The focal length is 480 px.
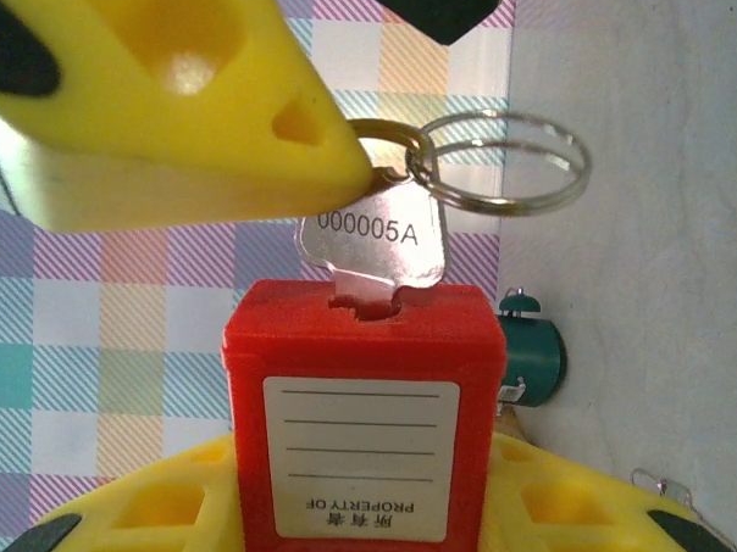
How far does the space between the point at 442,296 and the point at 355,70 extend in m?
0.605

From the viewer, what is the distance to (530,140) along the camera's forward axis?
523 millimetres

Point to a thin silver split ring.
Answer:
[499,163]

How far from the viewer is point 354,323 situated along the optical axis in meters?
0.067

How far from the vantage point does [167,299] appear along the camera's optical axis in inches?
24.53

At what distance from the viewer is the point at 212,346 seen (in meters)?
0.629

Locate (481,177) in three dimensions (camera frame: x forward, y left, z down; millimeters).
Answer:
(621, -145, -127)

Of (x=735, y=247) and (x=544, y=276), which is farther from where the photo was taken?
(x=544, y=276)

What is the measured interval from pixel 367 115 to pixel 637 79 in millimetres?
356

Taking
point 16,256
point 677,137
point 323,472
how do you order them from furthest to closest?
point 16,256 → point 677,137 → point 323,472

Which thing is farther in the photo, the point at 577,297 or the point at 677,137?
the point at 577,297

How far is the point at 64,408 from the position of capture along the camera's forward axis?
2.043 feet

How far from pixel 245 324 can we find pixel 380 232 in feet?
0.076

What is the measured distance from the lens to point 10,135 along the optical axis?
3.5 centimetres

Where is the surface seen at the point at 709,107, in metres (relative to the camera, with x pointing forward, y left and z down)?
(0.256, -0.181, -0.089)

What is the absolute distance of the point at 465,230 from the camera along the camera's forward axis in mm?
624

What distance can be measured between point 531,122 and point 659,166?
23.9 cm

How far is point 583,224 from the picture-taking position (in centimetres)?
38.9
